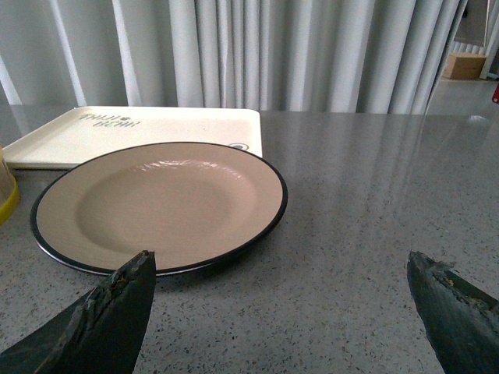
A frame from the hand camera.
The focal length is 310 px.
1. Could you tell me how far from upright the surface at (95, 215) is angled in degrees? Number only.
53
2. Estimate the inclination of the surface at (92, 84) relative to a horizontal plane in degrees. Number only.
87
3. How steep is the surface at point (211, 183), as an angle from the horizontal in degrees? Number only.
26
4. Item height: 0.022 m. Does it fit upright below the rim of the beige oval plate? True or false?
True
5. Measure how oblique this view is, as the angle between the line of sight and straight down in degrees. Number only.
60
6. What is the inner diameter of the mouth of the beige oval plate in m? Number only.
0.201
